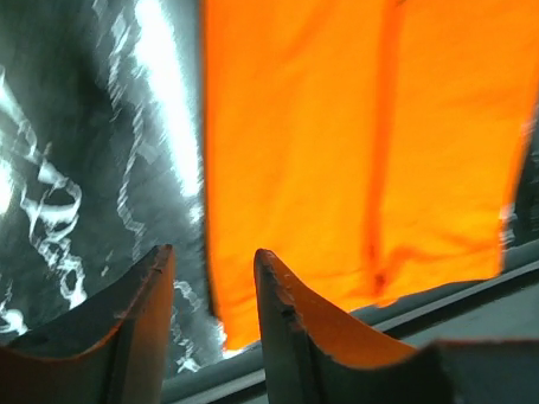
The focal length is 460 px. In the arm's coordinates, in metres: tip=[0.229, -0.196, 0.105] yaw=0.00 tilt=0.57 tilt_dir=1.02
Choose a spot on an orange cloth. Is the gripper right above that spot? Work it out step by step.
Orange cloth: at (377, 50)
Where the gripper would land: (155, 167)
Error right in the picture ≈ 0.118 m
Error up in the picture ≈ 0.056 m
Picture right, in the arm's axes = (cos(yaw), sin(yaw)) = (cos(0.00), sin(0.00)) = (1.000, 0.000)
Picture up, in the arm's axes = (-sin(yaw), cos(yaw)) = (0.000, 1.000)
Move = error right × picture right + error up × picture up = 0.118 × (1.000, 0.000) + 0.056 × (0.000, 1.000) = (0.118, 0.056) m
Goal = tip + move = (0.229, -0.196) + (0.118, 0.056) = (0.347, -0.140) m
Distance to move = √(0.118² + 0.056²) = 0.131 m
Lined up (within 0.02 m)? 0.131 ≥ 0.02, so no
